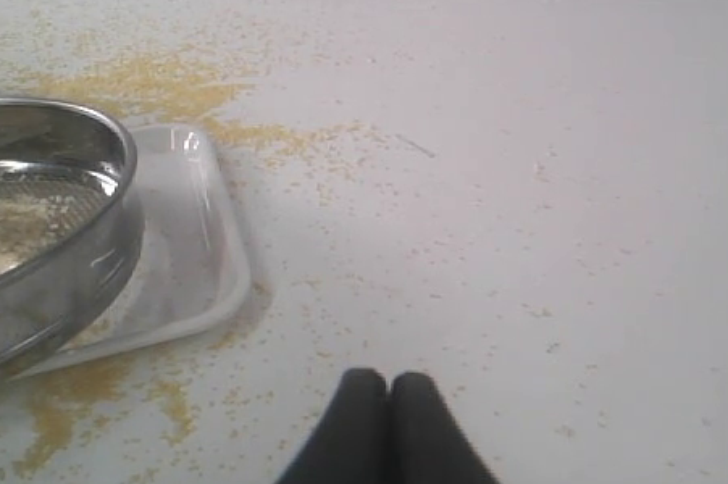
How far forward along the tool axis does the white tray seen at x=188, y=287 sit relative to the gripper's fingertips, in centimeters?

roughly 25.3cm

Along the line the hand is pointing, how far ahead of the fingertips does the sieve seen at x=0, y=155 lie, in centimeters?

roughly 33.7cm

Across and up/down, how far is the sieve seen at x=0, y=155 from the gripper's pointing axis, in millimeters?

left: 214mm; down: 54mm

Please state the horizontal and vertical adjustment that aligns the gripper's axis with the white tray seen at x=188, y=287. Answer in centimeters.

left: 9.5cm; down: 9.7cm

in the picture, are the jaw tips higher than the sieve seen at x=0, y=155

no

